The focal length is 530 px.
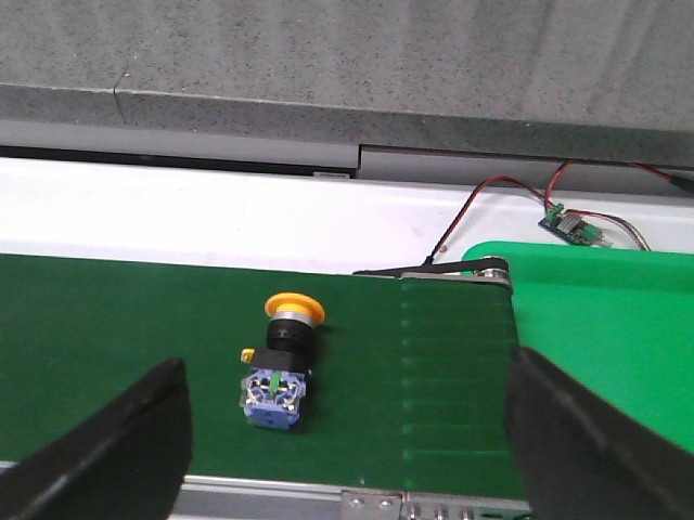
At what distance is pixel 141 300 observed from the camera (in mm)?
363

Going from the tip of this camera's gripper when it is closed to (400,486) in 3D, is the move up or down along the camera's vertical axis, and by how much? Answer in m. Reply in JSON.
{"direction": "down", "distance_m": 0.097}

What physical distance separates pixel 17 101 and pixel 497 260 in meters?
0.455

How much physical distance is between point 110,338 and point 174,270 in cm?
6.3

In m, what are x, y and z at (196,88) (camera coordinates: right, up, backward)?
(-0.136, 0.147, -0.497)

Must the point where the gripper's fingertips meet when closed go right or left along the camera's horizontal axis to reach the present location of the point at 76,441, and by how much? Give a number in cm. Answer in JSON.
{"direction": "left", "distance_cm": 4.3}

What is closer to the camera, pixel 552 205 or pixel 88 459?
pixel 88 459

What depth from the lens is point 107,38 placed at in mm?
556

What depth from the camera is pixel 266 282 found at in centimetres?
37.6

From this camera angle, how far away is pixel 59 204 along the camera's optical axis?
0.524 metres

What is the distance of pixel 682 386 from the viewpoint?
40.2 cm

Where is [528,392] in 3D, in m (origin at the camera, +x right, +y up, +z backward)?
(0.034, -0.027, -0.100)

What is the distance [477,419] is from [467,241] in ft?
0.726

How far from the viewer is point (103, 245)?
49.0 centimetres

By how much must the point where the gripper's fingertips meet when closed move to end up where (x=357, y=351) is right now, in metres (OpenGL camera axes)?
(0.006, -0.035, -0.226)

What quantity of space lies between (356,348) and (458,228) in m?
0.216

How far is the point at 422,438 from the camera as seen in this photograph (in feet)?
1.005

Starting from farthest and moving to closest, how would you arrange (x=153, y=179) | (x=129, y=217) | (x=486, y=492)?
(x=153, y=179) > (x=129, y=217) > (x=486, y=492)

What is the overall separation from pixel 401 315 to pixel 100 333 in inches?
7.73

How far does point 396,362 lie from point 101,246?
0.998 ft

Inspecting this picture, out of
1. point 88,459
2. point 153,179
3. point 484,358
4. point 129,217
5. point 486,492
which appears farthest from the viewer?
point 153,179

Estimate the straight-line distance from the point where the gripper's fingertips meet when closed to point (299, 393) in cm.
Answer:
18.7

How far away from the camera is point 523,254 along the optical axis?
1.485 feet

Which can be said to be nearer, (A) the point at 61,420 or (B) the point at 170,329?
(A) the point at 61,420

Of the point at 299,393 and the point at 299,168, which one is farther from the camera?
the point at 299,168

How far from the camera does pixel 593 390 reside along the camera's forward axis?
1.311ft

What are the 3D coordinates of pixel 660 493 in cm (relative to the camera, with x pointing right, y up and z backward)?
(3.7, -2.9, -6.3)
